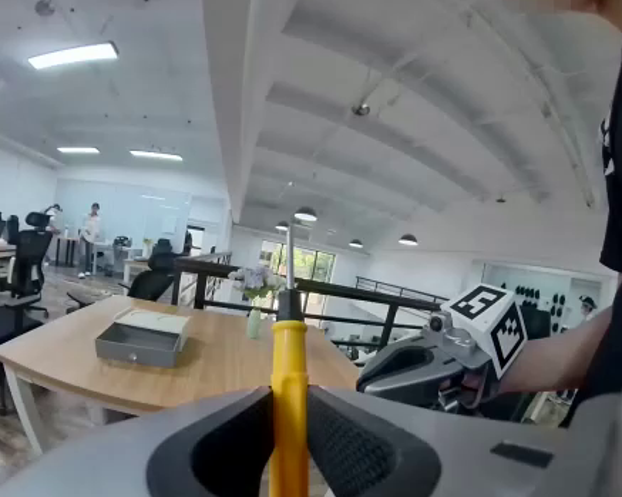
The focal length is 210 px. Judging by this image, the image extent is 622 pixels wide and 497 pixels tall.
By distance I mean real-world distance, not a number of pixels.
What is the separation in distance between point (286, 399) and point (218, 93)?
1.777 m

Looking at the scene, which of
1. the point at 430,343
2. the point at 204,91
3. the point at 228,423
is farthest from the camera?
the point at 204,91

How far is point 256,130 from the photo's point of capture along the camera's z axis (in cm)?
391.2

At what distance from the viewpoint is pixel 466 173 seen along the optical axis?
4.188 m

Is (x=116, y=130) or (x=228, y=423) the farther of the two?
(x=116, y=130)

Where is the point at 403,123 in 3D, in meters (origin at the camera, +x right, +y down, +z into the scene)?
(1.567, -2.141, 3.386)

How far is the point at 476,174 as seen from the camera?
4091 millimetres

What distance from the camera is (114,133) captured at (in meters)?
3.546

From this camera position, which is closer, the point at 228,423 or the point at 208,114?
the point at 228,423

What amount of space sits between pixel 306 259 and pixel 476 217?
5095 mm

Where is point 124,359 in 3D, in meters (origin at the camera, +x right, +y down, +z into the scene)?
(-0.520, 0.294, 0.419)

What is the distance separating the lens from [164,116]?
3.453 meters

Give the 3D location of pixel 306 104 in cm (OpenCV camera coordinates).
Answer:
(-3.0, -236.9, 330.8)

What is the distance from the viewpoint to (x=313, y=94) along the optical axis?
10.195 ft

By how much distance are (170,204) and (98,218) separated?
183.0cm

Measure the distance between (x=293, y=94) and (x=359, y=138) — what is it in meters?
1.480

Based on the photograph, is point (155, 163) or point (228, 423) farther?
point (155, 163)

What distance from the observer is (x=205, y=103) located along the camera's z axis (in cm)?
324.3

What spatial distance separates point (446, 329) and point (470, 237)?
23.189 ft

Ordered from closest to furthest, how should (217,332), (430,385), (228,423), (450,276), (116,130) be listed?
(228,423) → (430,385) → (217,332) → (116,130) → (450,276)

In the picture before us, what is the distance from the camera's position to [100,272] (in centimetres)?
361.4

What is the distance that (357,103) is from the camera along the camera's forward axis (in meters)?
2.237

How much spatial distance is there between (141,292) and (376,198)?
602.4 cm
